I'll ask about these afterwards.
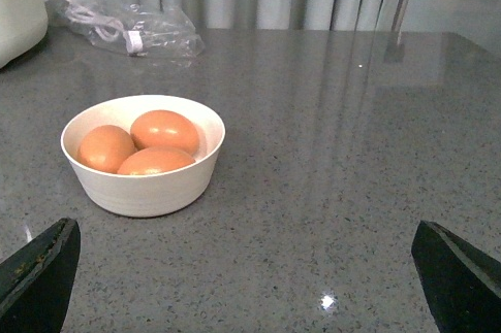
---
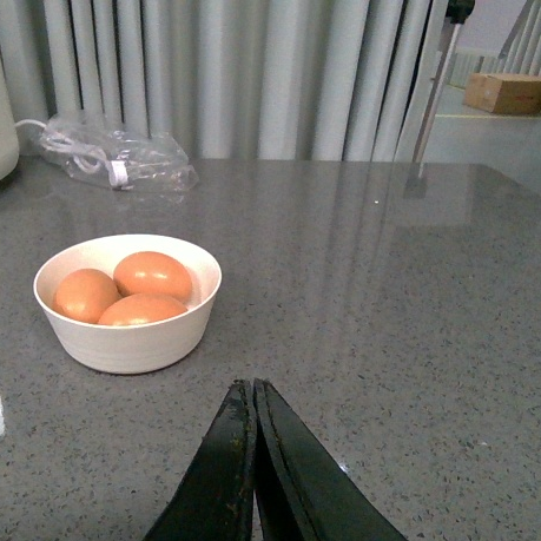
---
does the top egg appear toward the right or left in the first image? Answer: left
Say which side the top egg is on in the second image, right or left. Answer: left
